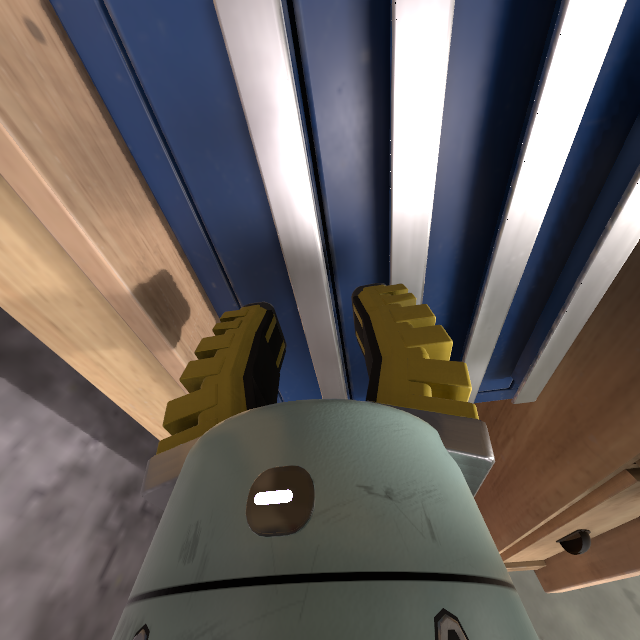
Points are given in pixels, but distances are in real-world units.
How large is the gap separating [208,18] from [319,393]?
0.953 ft

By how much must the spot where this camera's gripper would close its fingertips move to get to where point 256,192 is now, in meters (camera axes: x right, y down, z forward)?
(-0.040, -0.088, 0.034)

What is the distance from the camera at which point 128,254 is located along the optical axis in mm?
127

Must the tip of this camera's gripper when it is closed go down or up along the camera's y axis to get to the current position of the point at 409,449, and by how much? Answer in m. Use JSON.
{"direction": "down", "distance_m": 0.017}

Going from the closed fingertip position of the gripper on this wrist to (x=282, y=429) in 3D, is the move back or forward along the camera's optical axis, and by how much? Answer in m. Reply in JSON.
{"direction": "back", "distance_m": 0.077}

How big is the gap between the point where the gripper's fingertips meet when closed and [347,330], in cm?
11.0

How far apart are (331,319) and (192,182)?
126 mm

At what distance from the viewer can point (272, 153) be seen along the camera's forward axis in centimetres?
11.3

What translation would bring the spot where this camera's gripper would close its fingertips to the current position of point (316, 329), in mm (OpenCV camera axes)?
(-1, 2, 61)

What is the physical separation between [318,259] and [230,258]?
0.075 m

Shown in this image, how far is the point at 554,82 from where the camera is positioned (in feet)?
0.333

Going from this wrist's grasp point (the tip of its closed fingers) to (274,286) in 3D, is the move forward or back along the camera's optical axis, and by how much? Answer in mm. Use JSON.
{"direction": "forward", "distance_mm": 76}

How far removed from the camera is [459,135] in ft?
0.454

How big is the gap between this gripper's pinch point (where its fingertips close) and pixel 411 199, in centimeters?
8.8

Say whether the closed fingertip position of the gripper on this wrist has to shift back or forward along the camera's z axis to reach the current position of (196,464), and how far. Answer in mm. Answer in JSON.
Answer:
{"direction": "back", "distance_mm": 74}

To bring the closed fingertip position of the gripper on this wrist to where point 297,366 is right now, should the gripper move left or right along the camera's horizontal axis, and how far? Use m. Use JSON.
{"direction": "left", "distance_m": 0.023}

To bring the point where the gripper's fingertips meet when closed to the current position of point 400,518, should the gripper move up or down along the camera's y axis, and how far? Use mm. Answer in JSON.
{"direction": "down", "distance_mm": 21}

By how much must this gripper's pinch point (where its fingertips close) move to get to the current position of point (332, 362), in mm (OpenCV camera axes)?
(12, 31, 83)

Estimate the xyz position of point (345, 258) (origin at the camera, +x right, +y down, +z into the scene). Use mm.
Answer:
(20, -47, 181)

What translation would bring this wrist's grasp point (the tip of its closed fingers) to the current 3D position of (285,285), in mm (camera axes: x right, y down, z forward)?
(-27, -34, 76)
